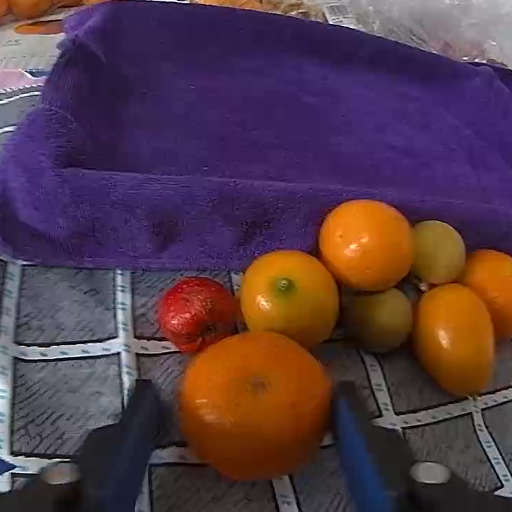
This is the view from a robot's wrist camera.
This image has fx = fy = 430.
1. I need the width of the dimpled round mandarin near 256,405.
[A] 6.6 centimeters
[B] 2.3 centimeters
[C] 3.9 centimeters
[C] 3.9 centimeters
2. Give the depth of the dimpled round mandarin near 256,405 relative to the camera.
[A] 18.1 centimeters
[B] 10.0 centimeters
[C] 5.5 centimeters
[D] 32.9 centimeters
[B] 10.0 centimeters
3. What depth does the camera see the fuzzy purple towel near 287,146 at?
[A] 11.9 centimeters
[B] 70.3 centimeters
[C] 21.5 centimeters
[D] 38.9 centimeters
[C] 21.5 centimeters
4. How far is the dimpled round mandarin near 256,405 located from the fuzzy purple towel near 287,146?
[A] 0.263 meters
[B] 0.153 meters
[B] 0.153 meters
